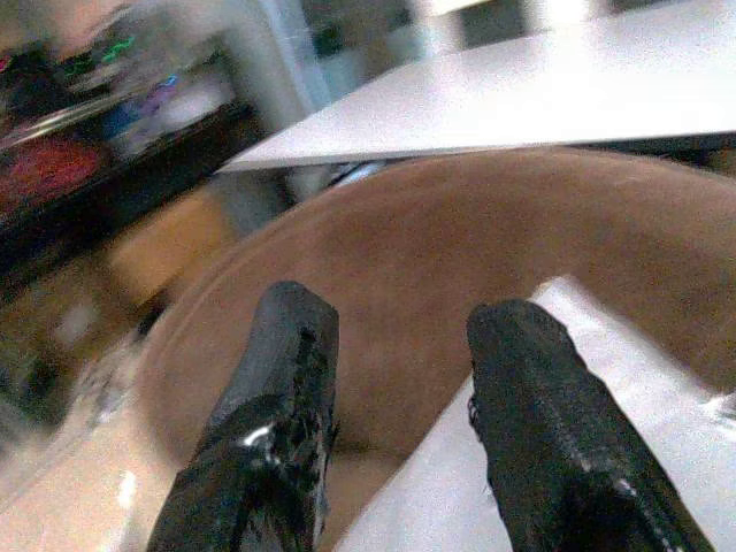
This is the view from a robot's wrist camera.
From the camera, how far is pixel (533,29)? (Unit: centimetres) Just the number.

101.0

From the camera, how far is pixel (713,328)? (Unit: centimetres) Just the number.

29.3

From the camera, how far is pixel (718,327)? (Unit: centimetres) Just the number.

29.1

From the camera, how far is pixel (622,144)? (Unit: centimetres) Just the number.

43.7

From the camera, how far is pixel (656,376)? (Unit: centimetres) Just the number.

25.9

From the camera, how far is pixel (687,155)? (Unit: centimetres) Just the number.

41.2

